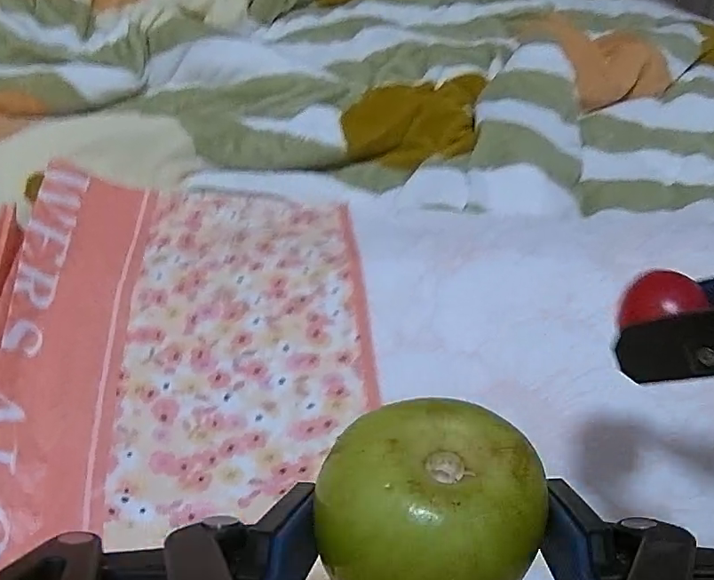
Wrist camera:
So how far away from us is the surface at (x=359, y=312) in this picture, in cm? 29.8 cm
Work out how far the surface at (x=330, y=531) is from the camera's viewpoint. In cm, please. 12.3 cm
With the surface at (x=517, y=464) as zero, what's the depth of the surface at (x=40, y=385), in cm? 13.4 cm
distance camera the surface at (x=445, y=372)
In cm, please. 27.6 cm
